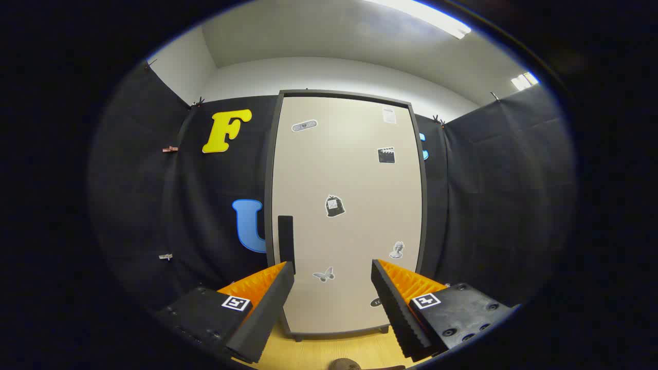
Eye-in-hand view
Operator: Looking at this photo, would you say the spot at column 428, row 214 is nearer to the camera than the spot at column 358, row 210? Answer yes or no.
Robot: No
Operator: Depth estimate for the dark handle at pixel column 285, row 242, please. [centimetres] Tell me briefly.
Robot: Around 34.0 cm.
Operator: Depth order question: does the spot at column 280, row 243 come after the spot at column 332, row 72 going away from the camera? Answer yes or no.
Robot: No
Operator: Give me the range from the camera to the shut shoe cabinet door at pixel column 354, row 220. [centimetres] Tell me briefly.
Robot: Looks like 37.1 cm.
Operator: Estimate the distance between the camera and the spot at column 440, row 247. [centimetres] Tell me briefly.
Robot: I'd say 99.5 cm.
